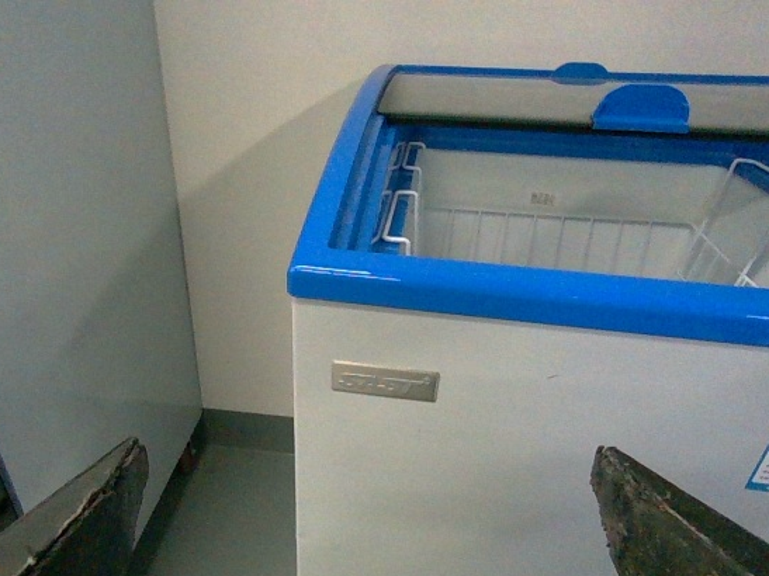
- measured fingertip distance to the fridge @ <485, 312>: 25cm.
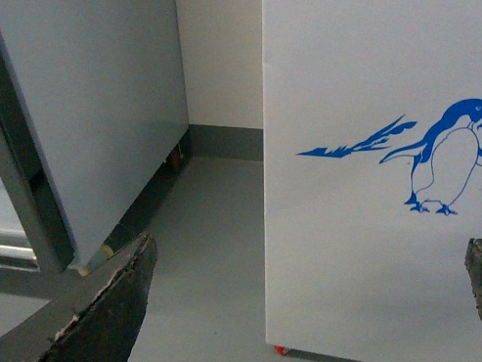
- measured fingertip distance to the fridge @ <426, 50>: 27cm.
